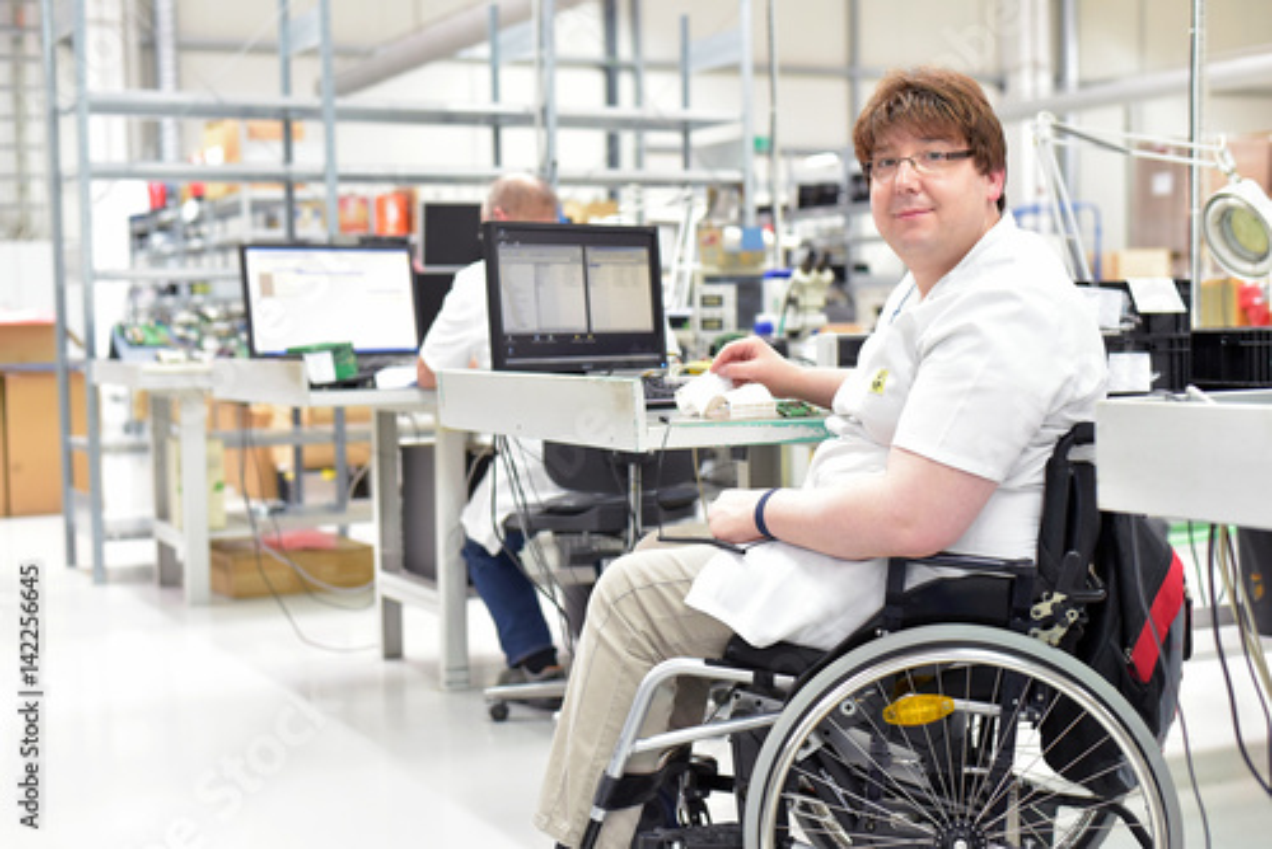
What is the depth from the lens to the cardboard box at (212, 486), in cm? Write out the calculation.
Edges: (209, 438), (212, 529)
Physical size parallel to the image plane: about 30.6 cm
Size in pixels = sqrt((212 - 209)^2 + (529 - 438)^2) = 91 px
Focal length: about 1530 px
Depth = focal length * physical size / size in pixels = 1530 * 30.6 / 91 = 514.5 cm
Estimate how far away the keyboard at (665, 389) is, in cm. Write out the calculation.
Edges: (642, 382), (684, 382)
Physical size parallel to the image plane: about 6.9 cm
Size in pixels = 684 - 642 = 42 px
Depth = focal length * physical size / size in pixels = 1530 * 6.9 / 42 = 251.4 cm
